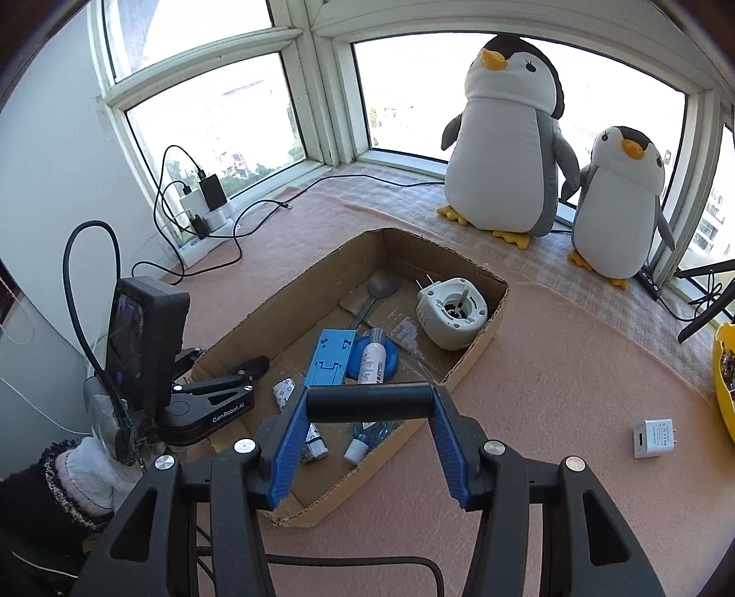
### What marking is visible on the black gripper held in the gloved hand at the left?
White printed lettering

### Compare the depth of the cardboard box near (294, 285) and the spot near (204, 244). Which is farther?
The spot near (204, 244).

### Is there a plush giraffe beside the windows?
No, there is no plush giraffe beside the windows.

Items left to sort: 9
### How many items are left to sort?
9 items

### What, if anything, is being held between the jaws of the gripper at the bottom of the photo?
Nothing

